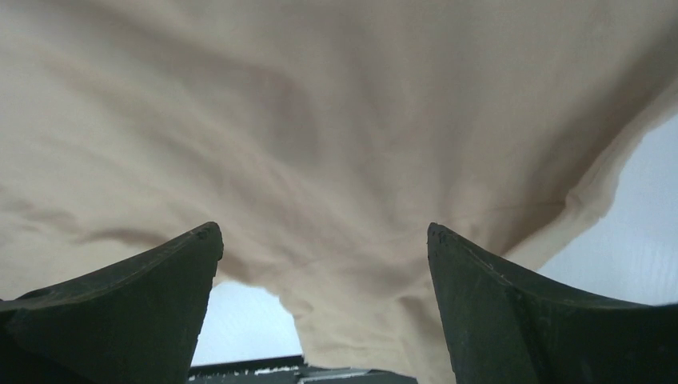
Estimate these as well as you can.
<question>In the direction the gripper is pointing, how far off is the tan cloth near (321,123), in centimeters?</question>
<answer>That'd be 5.0 centimeters.</answer>
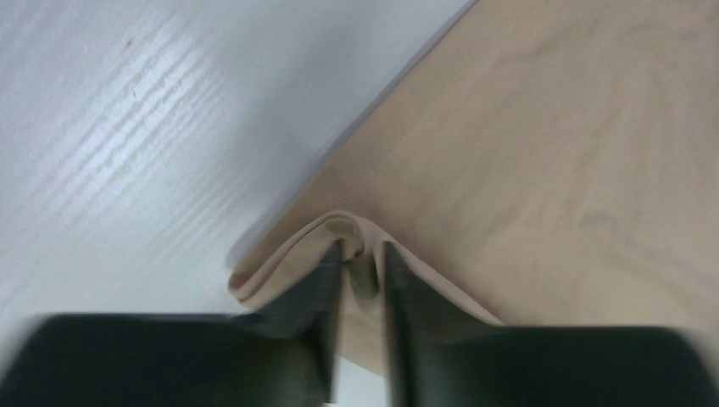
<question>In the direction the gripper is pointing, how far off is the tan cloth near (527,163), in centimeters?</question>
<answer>That'd be 7.2 centimeters.</answer>
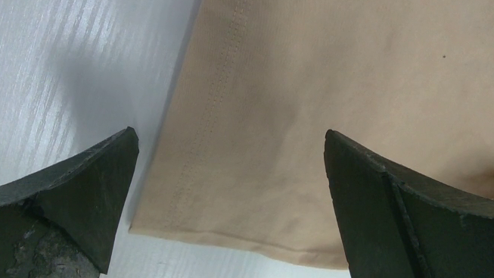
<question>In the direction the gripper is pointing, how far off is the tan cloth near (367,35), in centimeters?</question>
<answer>That'd be 5.4 centimeters.</answer>
